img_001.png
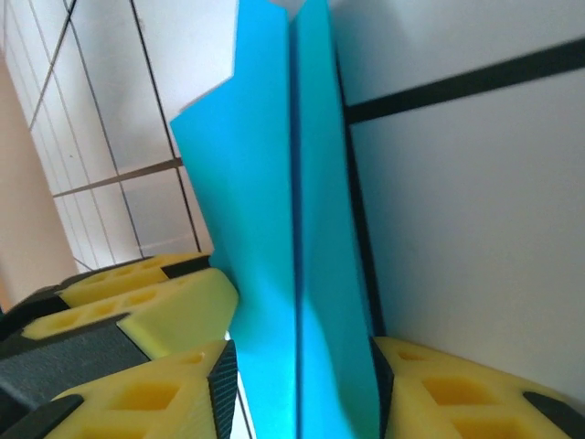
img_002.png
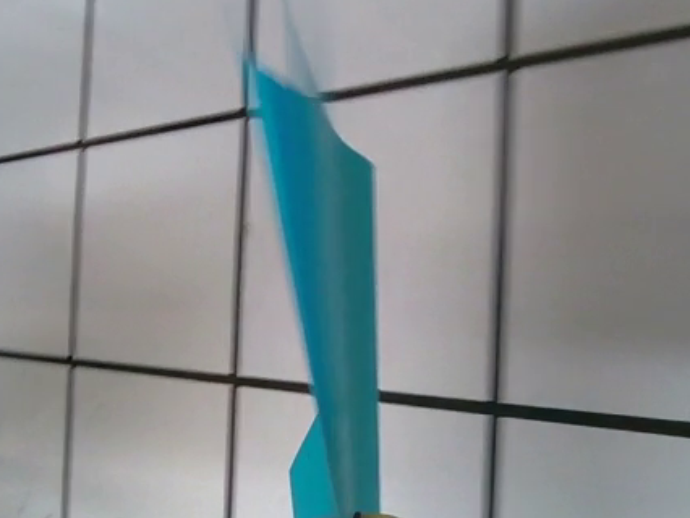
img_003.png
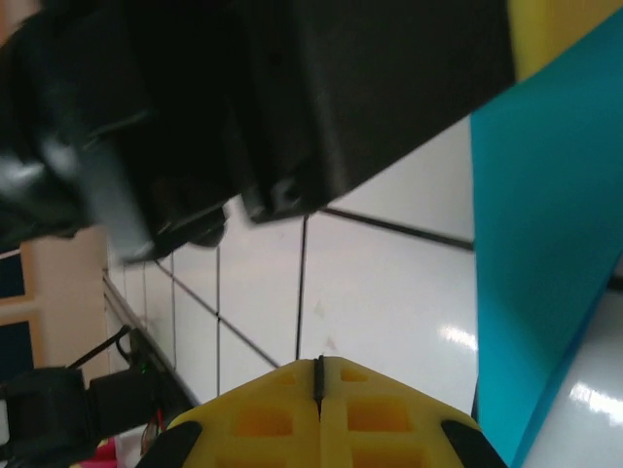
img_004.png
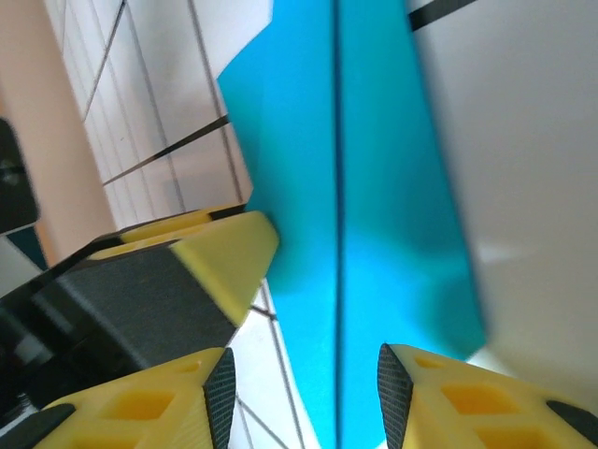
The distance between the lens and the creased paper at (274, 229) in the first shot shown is 10.3 cm.
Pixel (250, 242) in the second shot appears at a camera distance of 23.8 cm.
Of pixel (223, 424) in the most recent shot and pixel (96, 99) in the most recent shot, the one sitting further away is pixel (96, 99) in the most recent shot.
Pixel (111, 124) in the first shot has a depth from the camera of 21.3 cm.
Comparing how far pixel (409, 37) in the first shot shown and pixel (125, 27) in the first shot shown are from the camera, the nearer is pixel (409, 37) in the first shot shown.
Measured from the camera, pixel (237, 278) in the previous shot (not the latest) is 26.0 cm away.
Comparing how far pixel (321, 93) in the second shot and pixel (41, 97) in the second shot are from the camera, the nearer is pixel (321, 93) in the second shot.
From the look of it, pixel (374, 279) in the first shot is 8.8 cm from the camera.
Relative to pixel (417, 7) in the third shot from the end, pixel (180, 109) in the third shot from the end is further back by 5.5 cm.
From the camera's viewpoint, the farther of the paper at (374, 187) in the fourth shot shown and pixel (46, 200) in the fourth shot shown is pixel (46, 200) in the fourth shot shown.
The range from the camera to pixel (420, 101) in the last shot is 8.5 cm.
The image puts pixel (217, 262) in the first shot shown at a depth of 13.9 cm.
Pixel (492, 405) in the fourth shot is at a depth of 6.9 cm.
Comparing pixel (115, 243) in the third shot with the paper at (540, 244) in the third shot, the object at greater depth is the paper at (540, 244) in the third shot.
